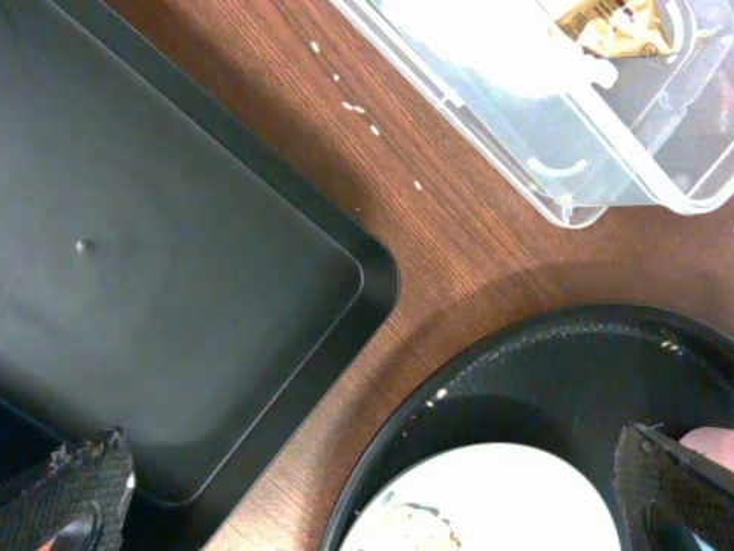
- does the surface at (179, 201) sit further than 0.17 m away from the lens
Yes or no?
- yes
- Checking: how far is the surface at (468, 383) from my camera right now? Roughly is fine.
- 29 cm
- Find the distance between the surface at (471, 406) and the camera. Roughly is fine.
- 30 cm
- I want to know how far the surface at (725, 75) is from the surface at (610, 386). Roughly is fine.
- 20 cm
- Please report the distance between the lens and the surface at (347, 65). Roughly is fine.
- 28 cm
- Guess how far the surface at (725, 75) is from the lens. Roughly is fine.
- 28 cm
